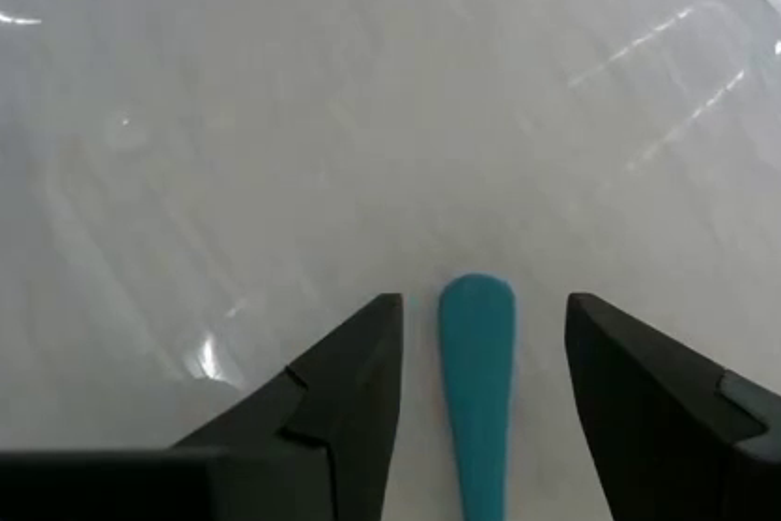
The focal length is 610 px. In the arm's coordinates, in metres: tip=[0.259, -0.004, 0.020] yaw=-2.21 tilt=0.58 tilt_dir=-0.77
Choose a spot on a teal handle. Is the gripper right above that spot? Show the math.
Teal handle: pixel (477, 432)
Spot straight below the gripper: (477, 332)
Offset right in the image ~ 0.000 m
Offset up in the image ~ -0.022 m
Image right, in the arm's axes = (cos(yaw), sin(yaw)) = (cos(-2.21), sin(-2.21)) = (-0.597, -0.803)
Image up, in the arm's axes = (-sin(yaw), cos(yaw)) = (0.803, -0.597)
Move = offset right * image right + offset up * image up = 0.000 * (-0.597, -0.803) + (-0.022) * (0.803, -0.597) = (-0.018, 0.013) m
Goal = tip + move = (0.259, -0.004) + (-0.018, 0.013) = (0.241, 0.009) m
Distance to move = sqrt((-0.018)**2 + 0.013**2) = 0.022 m
Lined up (within 0.02 m)? 0.022 >= 0.02, so no
